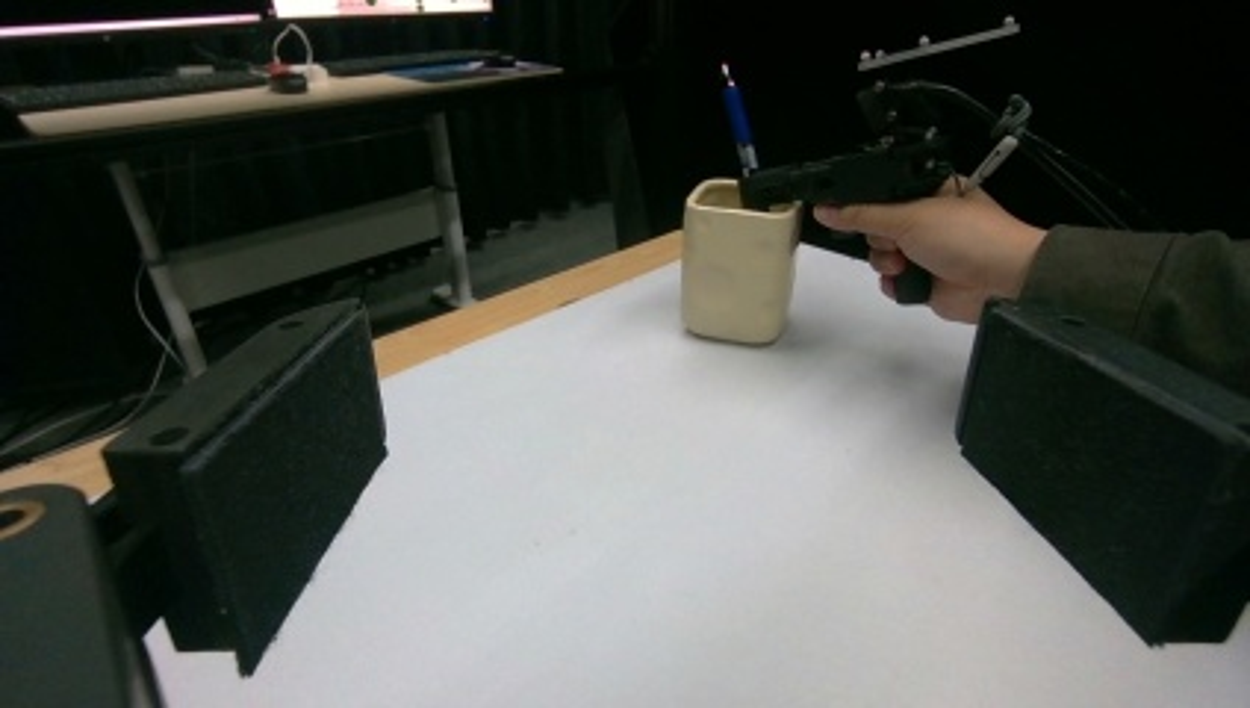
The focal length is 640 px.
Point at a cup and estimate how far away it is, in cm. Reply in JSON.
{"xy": [741, 243], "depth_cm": 45.5}
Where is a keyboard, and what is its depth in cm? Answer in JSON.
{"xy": [92, 95], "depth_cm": 108.0}
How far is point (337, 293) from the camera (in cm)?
205.9
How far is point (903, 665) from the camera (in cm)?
26.3
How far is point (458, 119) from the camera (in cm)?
219.5
